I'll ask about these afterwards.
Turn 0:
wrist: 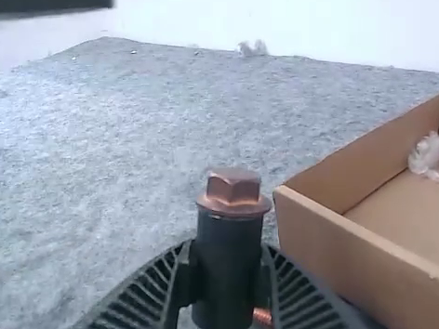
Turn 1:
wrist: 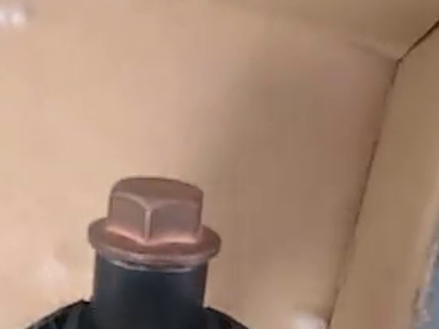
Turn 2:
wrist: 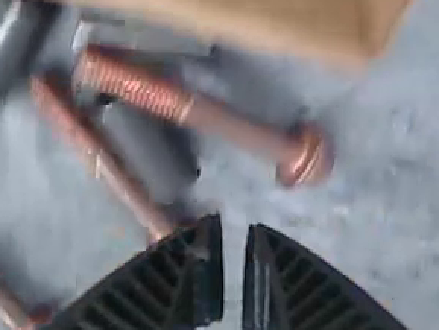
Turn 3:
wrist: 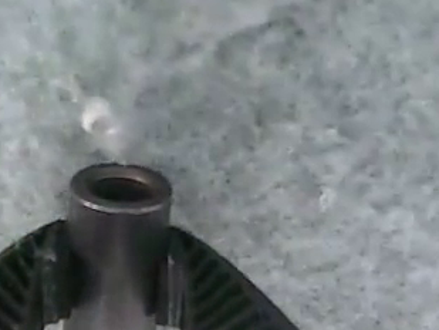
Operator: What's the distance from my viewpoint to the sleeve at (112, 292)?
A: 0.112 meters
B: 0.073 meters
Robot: A
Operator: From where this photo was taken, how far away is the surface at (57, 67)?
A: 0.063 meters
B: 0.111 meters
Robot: B
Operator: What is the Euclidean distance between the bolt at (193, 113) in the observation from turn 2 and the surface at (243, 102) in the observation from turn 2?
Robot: 0.024 meters
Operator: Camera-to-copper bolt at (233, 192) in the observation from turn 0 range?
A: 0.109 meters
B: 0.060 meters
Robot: A
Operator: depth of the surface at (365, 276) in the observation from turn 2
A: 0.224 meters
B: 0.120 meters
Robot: A
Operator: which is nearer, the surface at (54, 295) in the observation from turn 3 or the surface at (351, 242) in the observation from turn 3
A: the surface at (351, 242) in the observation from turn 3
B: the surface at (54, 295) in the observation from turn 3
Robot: B
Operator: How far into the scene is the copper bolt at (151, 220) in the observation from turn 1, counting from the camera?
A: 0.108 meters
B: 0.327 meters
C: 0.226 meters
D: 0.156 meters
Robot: A
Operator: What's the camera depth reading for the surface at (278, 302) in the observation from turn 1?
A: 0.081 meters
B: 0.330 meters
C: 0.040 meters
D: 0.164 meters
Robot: D
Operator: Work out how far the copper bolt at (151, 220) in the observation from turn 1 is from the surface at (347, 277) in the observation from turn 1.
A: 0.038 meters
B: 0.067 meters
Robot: B
